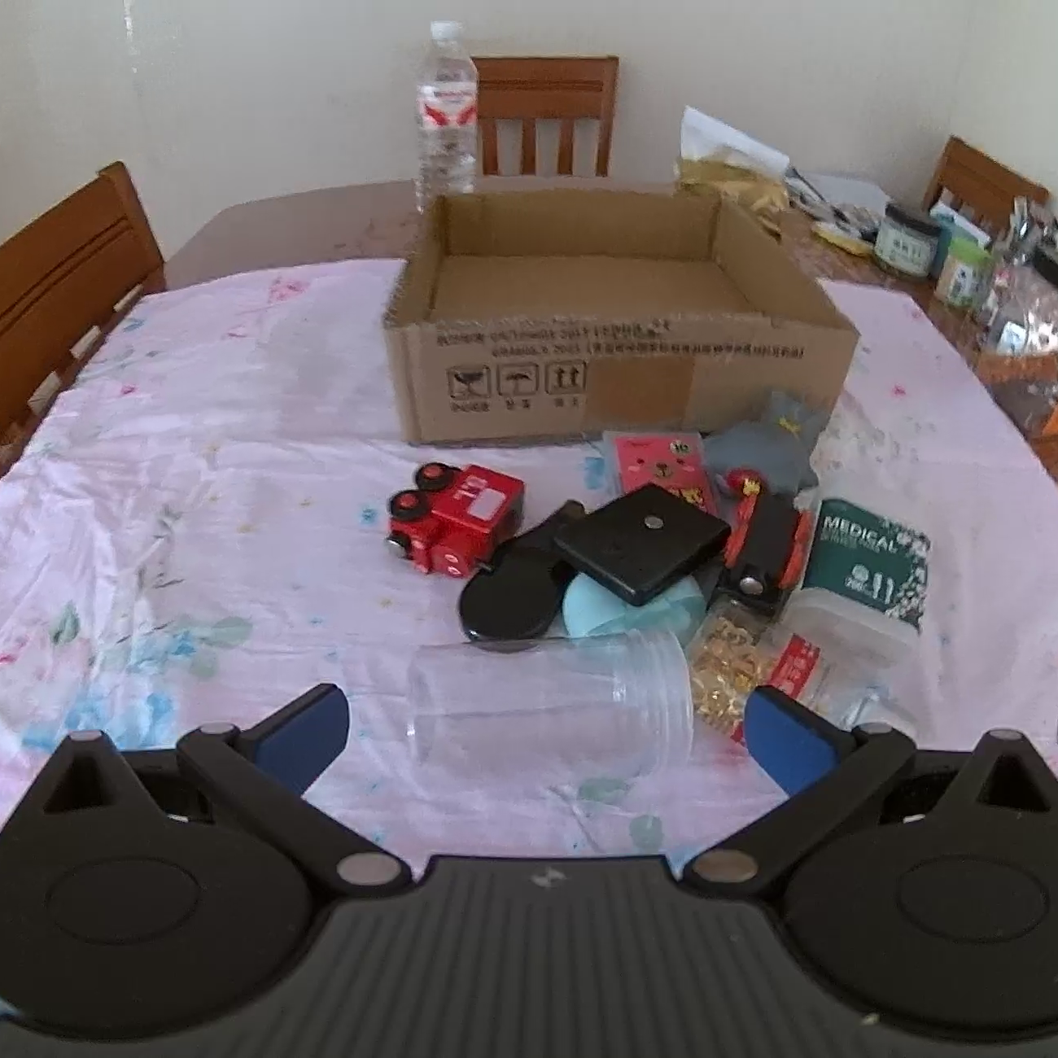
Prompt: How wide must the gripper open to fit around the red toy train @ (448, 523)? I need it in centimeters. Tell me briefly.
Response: For the red toy train @ (448, 523), the width is 5.8 cm.

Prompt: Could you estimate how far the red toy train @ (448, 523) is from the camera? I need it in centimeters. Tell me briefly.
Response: The red toy train @ (448, 523) sits 25.8 cm from the camera.

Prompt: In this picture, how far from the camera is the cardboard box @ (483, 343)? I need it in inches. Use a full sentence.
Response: From the lens, the cardboard box @ (483, 343) is about 10.8 in away.

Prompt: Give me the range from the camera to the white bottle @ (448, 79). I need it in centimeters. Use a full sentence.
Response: In camera coordinates, the white bottle @ (448, 79) has a depth of 45.2 cm.

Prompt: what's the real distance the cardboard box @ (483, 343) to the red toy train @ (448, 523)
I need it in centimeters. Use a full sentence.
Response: In the real scene, the cardboard box @ (483, 343) and the red toy train @ (448, 523) are separated by 8.8 cm, point to point.

